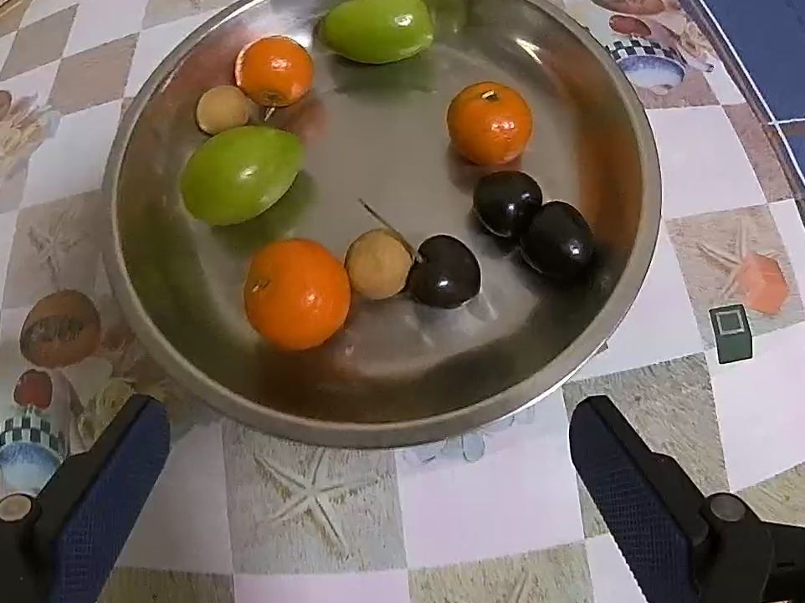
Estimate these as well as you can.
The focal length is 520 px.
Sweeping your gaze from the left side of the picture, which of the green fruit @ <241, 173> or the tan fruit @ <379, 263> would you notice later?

The tan fruit.

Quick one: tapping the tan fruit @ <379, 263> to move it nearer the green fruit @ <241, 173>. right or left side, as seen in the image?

Right.

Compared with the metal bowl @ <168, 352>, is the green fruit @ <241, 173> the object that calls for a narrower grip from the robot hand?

Yes.

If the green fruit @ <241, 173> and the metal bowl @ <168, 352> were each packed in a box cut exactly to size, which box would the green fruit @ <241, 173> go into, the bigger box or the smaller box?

The smaller box.

